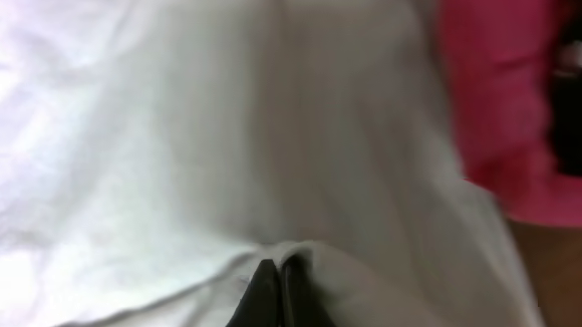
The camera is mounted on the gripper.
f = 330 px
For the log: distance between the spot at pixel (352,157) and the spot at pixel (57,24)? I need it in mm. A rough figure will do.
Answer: 135
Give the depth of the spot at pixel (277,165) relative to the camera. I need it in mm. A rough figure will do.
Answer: 121
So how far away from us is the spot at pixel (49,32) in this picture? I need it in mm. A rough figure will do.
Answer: 135
